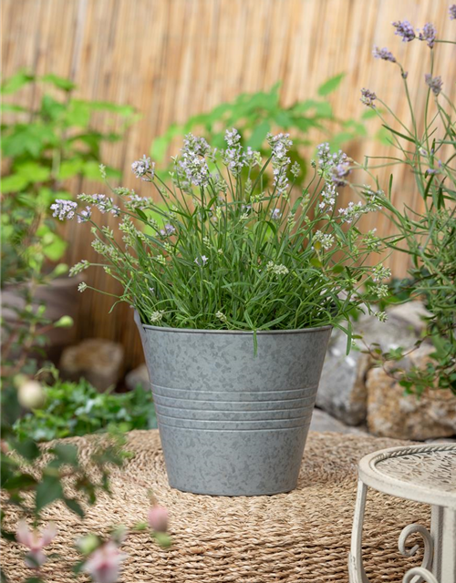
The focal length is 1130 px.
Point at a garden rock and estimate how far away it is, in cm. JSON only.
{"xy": [358, 363], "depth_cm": 183.8}
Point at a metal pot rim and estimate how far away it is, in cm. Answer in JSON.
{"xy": [234, 332], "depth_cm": 109.0}
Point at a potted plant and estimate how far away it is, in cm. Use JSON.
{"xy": [236, 301], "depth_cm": 110.4}
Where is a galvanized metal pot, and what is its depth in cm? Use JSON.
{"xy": [233, 404], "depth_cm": 109.9}
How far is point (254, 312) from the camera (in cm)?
110.4
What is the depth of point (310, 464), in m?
1.264
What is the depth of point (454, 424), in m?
1.710
